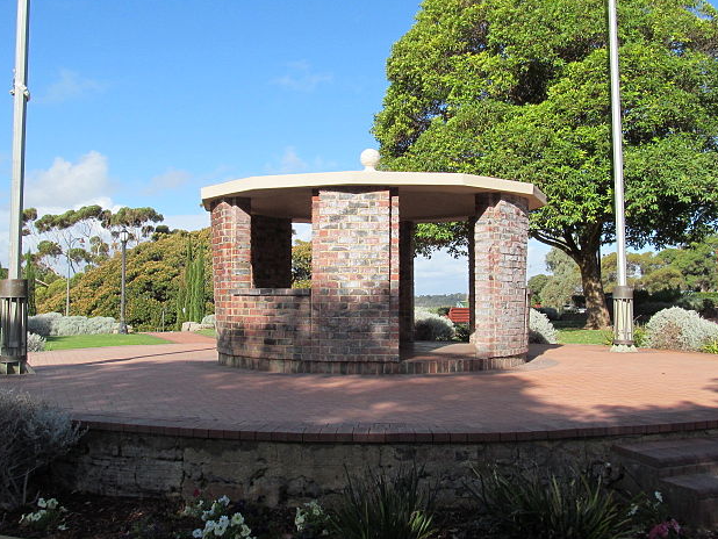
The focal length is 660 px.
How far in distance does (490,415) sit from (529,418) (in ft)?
1.12

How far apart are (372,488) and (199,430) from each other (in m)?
1.37

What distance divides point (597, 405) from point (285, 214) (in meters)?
6.65

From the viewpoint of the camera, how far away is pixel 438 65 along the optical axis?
19.5 m

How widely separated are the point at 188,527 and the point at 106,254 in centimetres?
5258

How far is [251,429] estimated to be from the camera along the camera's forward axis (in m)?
4.83

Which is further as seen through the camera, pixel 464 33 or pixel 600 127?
pixel 464 33

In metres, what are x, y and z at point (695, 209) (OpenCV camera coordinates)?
(9.38, -1.67, 18.44)

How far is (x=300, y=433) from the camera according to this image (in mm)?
4719

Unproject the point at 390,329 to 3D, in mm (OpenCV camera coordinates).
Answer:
(401, 749, 8372)

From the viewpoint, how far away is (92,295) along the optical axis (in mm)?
35648

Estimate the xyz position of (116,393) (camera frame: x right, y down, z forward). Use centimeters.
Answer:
(-249, 127, 690)

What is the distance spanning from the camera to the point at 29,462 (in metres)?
4.93

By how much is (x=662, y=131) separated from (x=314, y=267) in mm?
13088

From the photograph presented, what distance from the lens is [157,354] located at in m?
12.2

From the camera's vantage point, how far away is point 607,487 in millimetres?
4885

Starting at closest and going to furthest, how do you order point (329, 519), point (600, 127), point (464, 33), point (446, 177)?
point (329, 519)
point (446, 177)
point (600, 127)
point (464, 33)

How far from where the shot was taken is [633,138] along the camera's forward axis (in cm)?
1773

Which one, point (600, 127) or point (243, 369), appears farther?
point (600, 127)

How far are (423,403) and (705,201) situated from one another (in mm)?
14550

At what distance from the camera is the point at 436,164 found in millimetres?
18358

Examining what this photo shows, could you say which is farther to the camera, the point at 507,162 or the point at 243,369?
the point at 507,162

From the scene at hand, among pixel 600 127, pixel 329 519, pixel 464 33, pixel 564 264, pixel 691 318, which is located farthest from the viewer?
pixel 564 264
